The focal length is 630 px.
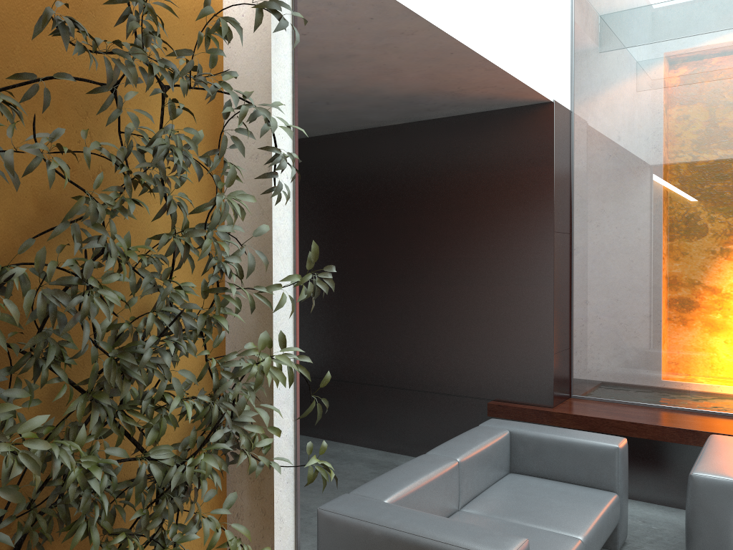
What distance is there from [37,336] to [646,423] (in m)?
4.12

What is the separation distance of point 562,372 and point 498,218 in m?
1.37

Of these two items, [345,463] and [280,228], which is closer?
[280,228]

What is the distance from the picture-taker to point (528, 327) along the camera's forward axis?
5082 mm

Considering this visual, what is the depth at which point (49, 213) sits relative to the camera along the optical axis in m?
1.89

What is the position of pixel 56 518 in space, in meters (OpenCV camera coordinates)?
(-0.87, 0.68, 1.78)

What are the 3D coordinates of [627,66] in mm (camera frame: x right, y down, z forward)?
(2088, -1664, 5079)

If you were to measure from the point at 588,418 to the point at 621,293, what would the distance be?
3.54ft

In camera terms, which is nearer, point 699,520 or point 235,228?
point 235,228

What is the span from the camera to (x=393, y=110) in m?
5.23

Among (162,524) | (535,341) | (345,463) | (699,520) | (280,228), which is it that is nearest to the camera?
(162,524)

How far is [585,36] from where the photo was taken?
526cm

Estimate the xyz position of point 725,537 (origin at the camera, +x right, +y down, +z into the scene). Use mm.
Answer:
(1802, 1317, 3187)

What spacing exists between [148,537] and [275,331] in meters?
0.80

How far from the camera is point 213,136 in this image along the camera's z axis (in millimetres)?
2417

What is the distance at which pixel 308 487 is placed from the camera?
16.2ft

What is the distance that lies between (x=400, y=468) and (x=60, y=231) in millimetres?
2236

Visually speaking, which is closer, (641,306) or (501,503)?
(501,503)

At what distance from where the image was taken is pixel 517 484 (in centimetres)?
388

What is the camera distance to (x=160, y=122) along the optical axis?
1.91 metres

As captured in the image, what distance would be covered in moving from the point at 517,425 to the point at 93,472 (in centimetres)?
306

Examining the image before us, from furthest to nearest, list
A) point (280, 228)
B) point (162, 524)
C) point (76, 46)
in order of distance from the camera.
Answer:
point (280, 228)
point (162, 524)
point (76, 46)

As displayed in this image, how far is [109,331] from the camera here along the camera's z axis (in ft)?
6.75
